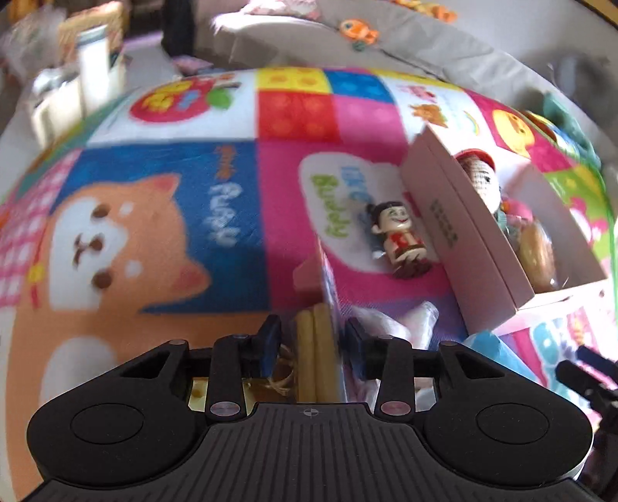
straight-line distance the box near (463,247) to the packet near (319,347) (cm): 14.7
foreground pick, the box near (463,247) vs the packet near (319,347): packet
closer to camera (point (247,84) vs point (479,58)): point (247,84)
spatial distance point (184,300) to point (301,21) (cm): 165.0
